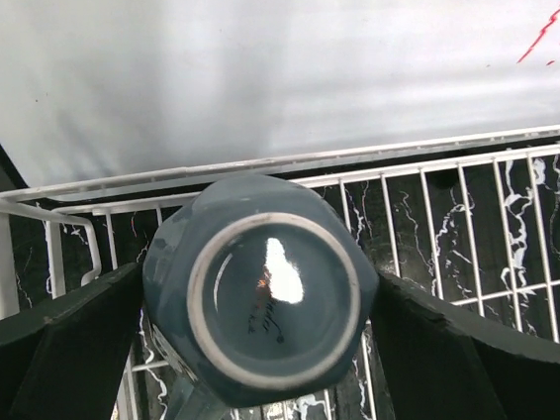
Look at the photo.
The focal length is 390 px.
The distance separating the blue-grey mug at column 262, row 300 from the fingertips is 0.052 m.
